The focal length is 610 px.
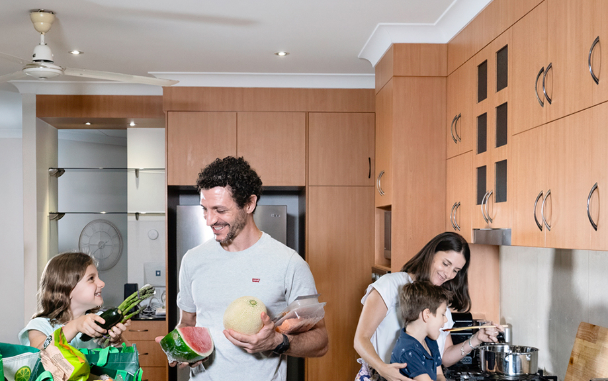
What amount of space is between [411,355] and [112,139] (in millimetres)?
4813

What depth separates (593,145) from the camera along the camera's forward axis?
1810mm

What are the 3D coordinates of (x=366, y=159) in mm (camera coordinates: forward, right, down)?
(4308, 437, -218)

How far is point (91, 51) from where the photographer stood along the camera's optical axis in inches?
141

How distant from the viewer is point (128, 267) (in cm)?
463

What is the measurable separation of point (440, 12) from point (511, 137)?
0.91m

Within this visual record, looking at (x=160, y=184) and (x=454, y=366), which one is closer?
(x=454, y=366)

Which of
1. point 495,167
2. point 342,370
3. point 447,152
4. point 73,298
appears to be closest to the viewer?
point 73,298

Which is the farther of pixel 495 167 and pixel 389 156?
pixel 389 156

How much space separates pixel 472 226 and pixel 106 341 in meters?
1.77

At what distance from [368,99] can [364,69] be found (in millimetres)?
313

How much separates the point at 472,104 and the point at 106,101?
2.76m

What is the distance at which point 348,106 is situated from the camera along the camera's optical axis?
4.32 meters

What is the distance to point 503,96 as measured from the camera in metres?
2.48

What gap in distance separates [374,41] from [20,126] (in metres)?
4.37

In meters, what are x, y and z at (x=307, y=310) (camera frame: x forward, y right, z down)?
(1.64, 0.01, 0.33)

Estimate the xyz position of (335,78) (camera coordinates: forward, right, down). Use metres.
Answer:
(4.29, 0.22, -0.78)

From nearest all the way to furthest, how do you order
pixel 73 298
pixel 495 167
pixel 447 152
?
1. pixel 73 298
2. pixel 495 167
3. pixel 447 152

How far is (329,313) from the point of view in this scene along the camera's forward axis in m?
4.19

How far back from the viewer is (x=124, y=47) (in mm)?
3515

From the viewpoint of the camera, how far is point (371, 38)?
341 centimetres

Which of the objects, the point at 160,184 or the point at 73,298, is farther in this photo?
the point at 160,184

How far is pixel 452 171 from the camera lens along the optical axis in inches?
124
